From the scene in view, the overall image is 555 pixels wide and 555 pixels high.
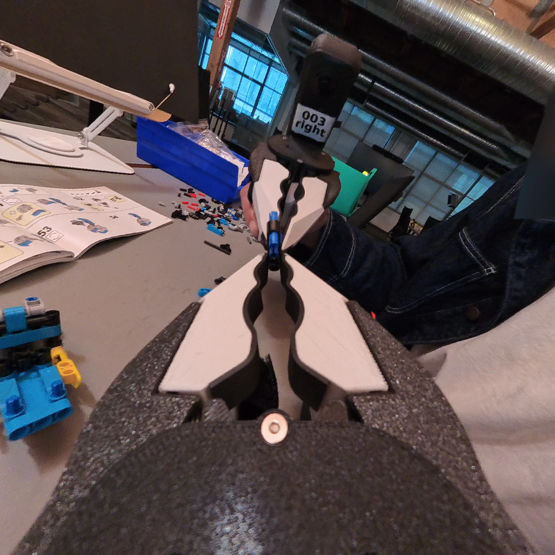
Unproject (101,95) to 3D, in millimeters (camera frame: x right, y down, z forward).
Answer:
(-272, -280, 359)

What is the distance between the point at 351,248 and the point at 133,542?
0.361m

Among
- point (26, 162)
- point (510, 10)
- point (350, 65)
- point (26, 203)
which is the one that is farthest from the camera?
point (510, 10)

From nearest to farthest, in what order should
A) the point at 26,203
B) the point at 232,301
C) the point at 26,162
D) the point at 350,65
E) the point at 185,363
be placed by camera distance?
the point at 185,363 < the point at 232,301 < the point at 350,65 < the point at 26,203 < the point at 26,162

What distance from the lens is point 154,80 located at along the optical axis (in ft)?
1.440

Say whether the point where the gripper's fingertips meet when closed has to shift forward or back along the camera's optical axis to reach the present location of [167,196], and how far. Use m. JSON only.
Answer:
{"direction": "forward", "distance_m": 0.332}

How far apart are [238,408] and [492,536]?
173 mm

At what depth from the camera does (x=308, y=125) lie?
9.37 inches

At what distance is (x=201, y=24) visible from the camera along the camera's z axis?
464.2 centimetres

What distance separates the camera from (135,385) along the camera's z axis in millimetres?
64

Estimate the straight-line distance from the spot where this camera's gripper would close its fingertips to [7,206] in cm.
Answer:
30.5

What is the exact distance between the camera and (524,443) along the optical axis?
211 millimetres

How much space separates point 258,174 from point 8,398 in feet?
0.674

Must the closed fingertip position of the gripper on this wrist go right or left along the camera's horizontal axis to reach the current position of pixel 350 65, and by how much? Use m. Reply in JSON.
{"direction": "right", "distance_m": 0.058}

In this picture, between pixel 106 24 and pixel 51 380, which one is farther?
pixel 106 24

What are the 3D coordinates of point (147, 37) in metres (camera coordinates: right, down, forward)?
(-0.229, -0.424, 0.412)

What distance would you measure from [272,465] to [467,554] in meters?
0.033

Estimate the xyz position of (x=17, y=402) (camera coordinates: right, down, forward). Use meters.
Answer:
(-0.127, 0.061, 0.113)

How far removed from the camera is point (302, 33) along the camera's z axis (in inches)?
181.05

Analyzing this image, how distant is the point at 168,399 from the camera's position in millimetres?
61

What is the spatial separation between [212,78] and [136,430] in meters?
4.906

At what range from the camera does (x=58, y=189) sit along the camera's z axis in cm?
32.3

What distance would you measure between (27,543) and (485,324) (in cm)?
39.5

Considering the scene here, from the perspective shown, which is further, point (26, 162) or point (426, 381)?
point (26, 162)

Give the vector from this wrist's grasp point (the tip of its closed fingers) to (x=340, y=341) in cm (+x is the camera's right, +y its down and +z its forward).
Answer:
(2.1, 3.6, -7.5)

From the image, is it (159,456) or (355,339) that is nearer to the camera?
(159,456)

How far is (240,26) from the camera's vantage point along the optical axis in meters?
4.564
